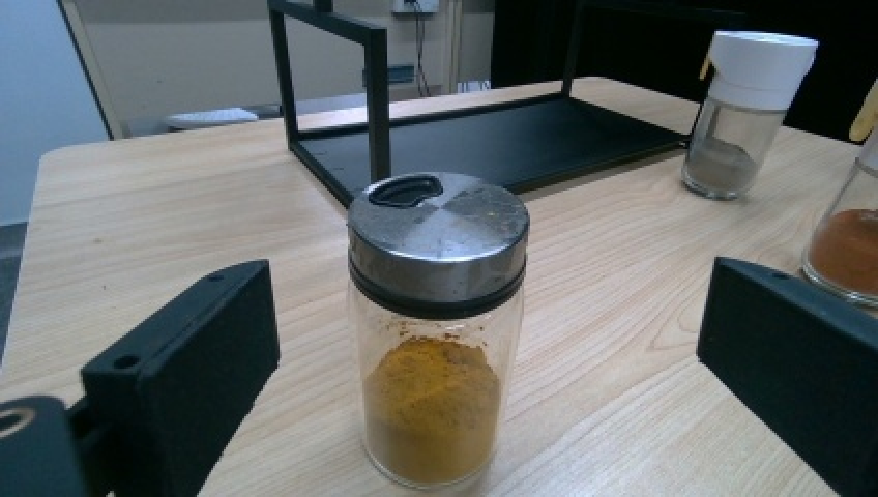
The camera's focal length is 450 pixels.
With pixel x growing to the right, is the x of the metal lid at 437,222 minus the x of the white plastic flip-top lid at 763,61 negative or positive?
=> Negative
To bring the white plastic flip-top lid at 763,61 horizontally closer to the metal lid at 437,222, is moving it rightward in the image the wrong way?
=> Yes
Cutting away the image from the top down, is the white plastic flip-top lid at 763,61 gone before the metal lid at 437,222?
=> Yes
